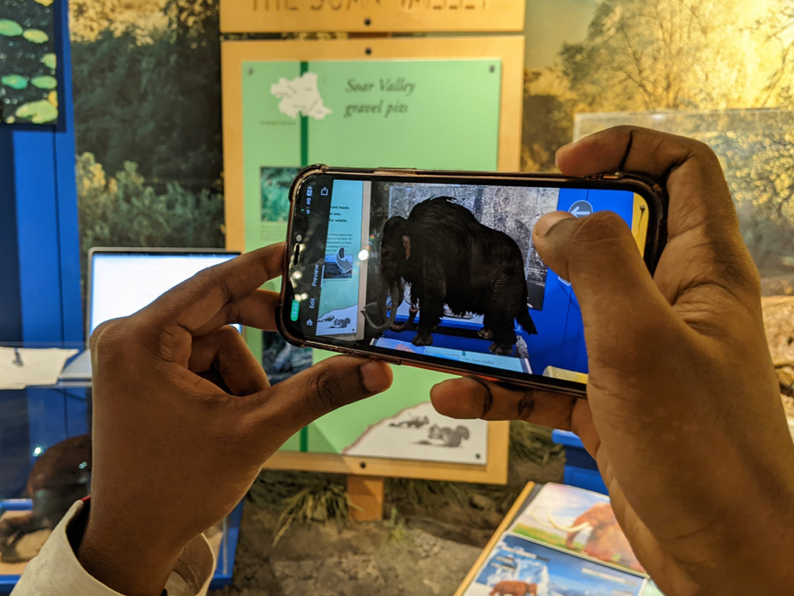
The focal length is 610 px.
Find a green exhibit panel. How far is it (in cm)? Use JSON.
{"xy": [368, 138], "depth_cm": 132.8}
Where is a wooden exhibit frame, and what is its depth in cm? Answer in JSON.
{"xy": [237, 210], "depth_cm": 138.5}
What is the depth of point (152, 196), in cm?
147.4
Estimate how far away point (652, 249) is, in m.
0.666
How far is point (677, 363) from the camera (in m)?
0.562
